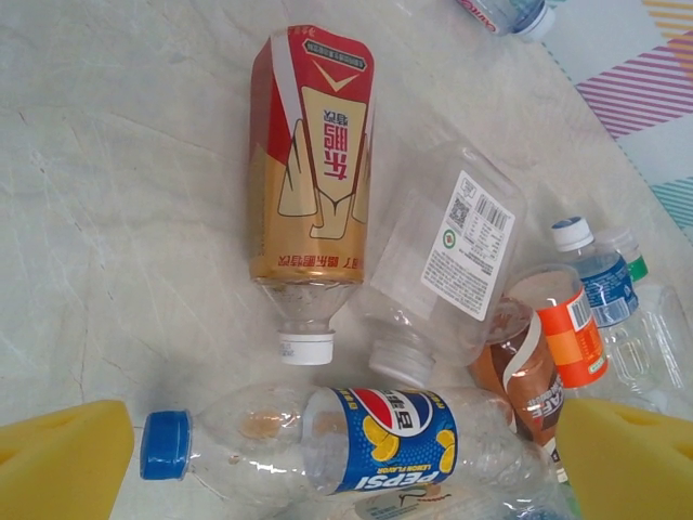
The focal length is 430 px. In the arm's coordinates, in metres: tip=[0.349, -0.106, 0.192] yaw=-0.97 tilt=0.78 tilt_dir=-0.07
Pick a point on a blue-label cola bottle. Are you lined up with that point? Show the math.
Blue-label cola bottle: at (380, 433)
Where the gripper would land if lowered straight down: (181, 358)
Error right in the image: about 0.092 m
Error up in the image: about -0.041 m
Image right, in the arm's axes = (cos(yaw), sin(yaw)) = (cos(-0.97), sin(-0.97)) = (0.565, -0.825)
Image up, in the arm's axes = (-sin(yaw), cos(yaw)) = (0.825, 0.565)
Move = error right * image right + error up * image up = 0.092 * (0.565, -0.825) + (-0.041) * (0.825, 0.565) = (0.018, -0.099) m
Goal = tip + move = (0.349, -0.106) + (0.018, -0.099) = (0.367, -0.205) m
Distance to move = sqrt(0.018^2 + (-0.099)^2) = 0.101 m
Lined up (within 0.02 m)? 0.101 >= 0.02, so no
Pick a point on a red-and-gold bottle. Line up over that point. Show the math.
Red-and-gold bottle: at (311, 164)
Where the gripper would land if lowered straight down: (181, 358)
Error right in the image: about 0.046 m
Error up in the image: about 0.099 m
Image right, in the arm's axes = (cos(yaw), sin(yaw)) = (cos(-0.97), sin(-0.97)) = (0.565, -0.825)
Image up, in the arm's axes = (-sin(yaw), cos(yaw)) = (0.825, 0.565)
Move = error right * image right + error up * image up = 0.046 * (0.565, -0.825) + 0.099 * (0.825, 0.565) = (0.108, 0.018) m
Goal = tip + move = (0.349, -0.106) + (0.108, 0.018) = (0.457, -0.088) m
Distance to move = sqrt(0.108^2 + 0.018^2) = 0.109 m
Lined up before moving (within 0.02 m)? 0.109 >= 0.02, so no
